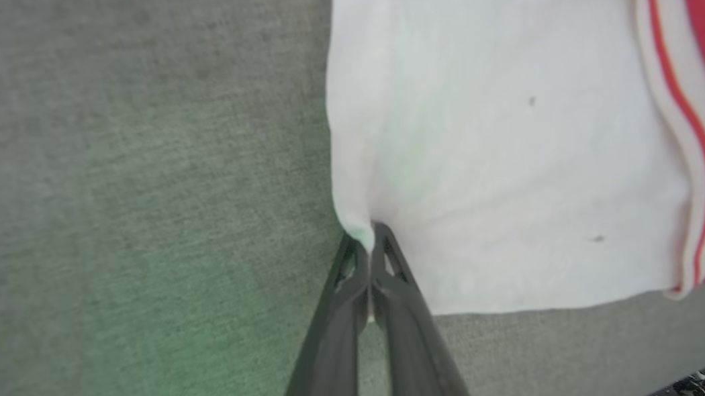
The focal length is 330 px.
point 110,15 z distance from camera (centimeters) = 7.8
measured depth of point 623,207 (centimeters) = 10.7
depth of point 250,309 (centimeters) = 9.9
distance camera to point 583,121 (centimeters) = 9.5
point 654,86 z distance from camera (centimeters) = 9.6
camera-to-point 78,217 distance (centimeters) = 8.6
